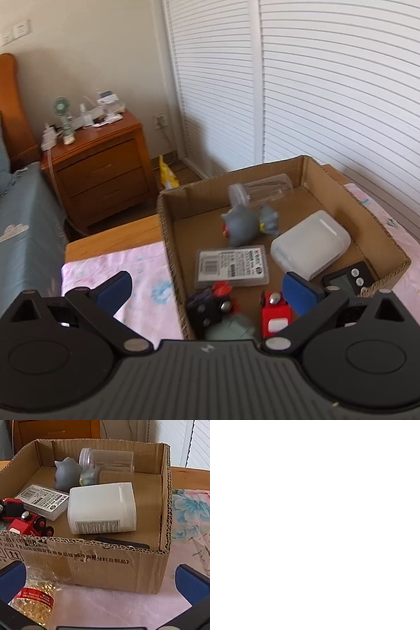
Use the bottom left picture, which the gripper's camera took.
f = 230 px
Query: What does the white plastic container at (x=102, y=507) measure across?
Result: 8.3cm
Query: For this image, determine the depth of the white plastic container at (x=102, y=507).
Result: 27.9cm
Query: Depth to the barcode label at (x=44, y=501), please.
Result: 33.5cm
